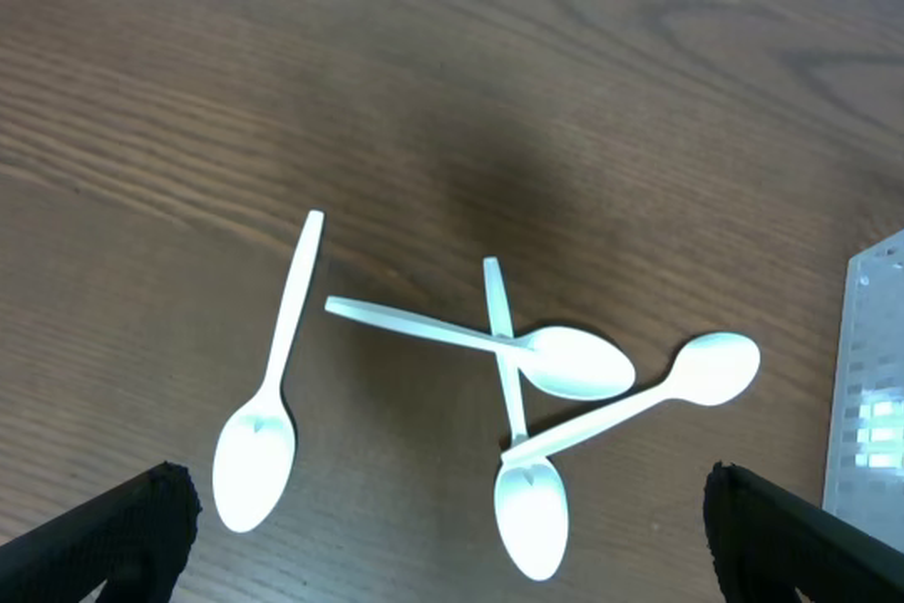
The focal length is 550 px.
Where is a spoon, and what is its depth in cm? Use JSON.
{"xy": [256, 443], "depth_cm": 26.5}
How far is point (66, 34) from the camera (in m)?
0.326
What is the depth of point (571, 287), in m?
0.316
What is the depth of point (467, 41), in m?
0.357
